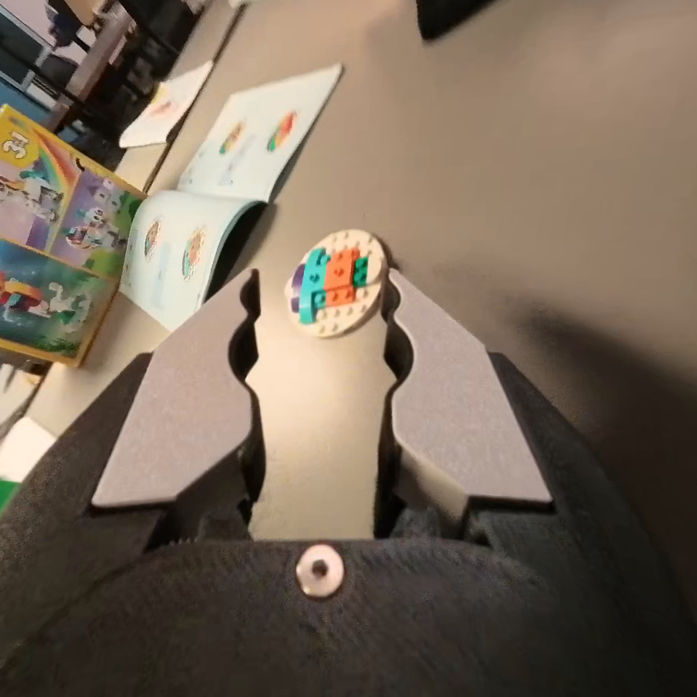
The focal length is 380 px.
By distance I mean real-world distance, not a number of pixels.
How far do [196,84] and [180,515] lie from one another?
579 mm

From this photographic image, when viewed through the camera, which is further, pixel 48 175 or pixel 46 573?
pixel 48 175

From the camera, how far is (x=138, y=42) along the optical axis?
170.7cm

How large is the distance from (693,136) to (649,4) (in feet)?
0.253

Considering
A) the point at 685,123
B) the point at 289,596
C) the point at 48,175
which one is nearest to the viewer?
the point at 289,596

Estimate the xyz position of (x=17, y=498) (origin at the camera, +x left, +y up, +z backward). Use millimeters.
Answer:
(54, -24, -61)

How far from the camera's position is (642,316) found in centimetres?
13.0

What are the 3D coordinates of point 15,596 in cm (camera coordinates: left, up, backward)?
(4.5, -3.3, -5.2)

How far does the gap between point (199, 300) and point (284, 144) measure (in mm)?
139

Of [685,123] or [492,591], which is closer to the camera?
[492,591]

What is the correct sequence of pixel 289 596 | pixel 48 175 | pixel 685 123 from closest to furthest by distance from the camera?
pixel 289 596, pixel 685 123, pixel 48 175

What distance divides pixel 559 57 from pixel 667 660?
224mm

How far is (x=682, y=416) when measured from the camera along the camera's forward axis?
118 mm

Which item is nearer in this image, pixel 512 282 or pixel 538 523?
pixel 538 523

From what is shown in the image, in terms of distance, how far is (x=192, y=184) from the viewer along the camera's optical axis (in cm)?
35.0

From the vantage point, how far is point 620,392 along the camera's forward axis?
128mm

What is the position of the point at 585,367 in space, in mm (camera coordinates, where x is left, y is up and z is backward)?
(-78, -5, -135)

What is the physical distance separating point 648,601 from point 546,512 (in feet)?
0.047

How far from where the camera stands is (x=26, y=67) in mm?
1443

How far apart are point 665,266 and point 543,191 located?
5.4cm

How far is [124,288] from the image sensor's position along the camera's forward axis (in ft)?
1.177

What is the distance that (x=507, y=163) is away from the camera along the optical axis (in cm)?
17.4

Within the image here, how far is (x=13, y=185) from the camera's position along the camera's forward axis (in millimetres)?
294
